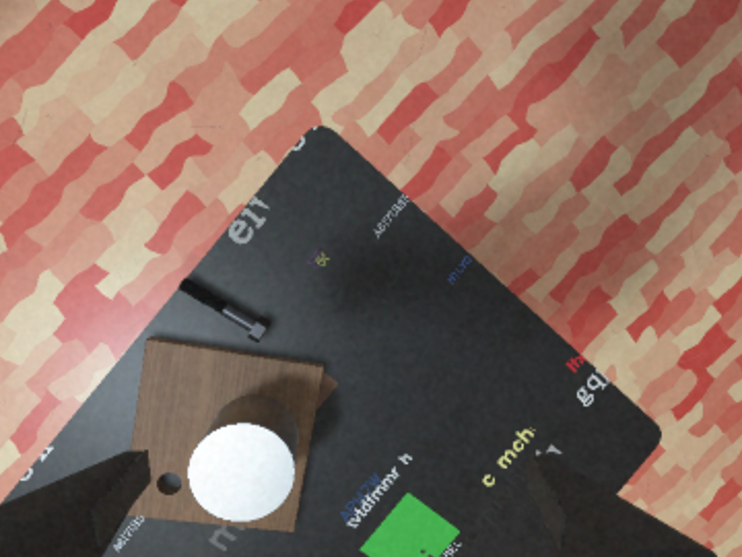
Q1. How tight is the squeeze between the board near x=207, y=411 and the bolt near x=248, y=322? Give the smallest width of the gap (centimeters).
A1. 0.7 centimeters

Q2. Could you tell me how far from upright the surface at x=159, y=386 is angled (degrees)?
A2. 90°

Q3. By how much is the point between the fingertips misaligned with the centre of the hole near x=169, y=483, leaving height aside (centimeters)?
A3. 11.0 centimeters

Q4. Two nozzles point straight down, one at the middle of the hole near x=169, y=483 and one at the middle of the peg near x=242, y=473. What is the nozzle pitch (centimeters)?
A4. 5.4 centimeters

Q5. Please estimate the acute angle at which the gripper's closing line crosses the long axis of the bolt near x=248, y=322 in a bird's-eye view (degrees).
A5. 32°

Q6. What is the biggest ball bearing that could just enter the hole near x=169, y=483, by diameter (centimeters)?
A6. 1.3 centimeters

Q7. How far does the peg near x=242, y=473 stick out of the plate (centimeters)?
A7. 5.0 centimeters

